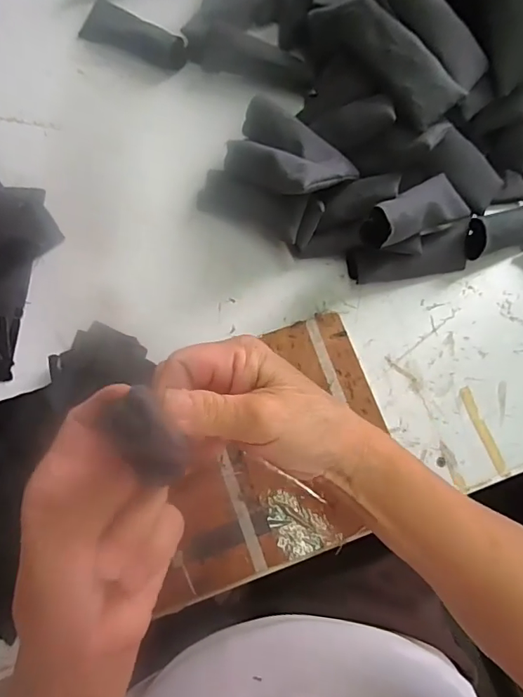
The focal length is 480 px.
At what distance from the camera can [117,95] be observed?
504mm

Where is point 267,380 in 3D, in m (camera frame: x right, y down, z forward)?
(0.003, 0.017, 0.240)

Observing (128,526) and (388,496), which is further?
(388,496)

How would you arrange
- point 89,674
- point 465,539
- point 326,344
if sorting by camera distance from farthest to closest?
point 326,344 > point 465,539 > point 89,674

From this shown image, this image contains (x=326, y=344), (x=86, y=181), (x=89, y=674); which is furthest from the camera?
(x=86, y=181)

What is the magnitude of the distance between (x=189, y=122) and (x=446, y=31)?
233 millimetres

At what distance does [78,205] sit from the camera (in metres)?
0.458

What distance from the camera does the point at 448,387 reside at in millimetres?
422

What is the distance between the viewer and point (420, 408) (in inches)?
16.31

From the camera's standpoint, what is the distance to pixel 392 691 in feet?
1.063

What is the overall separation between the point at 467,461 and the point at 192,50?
1.520 ft

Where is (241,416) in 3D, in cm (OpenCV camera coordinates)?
(-1.0, 3.3, 22.9)

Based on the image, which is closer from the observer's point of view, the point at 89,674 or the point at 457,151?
the point at 89,674

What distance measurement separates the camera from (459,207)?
1.386 ft

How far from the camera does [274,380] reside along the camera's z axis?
0.240 m

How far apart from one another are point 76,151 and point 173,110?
103mm

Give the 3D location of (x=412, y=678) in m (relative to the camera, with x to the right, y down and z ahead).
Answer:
(0.112, 0.245, 0.338)

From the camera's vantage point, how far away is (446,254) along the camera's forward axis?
44.4 centimetres

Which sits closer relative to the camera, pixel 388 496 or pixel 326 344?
pixel 388 496

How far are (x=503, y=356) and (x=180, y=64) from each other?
0.418 meters

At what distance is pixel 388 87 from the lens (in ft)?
1.344

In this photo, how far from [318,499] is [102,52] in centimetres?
48.2

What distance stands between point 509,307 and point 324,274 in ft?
0.556
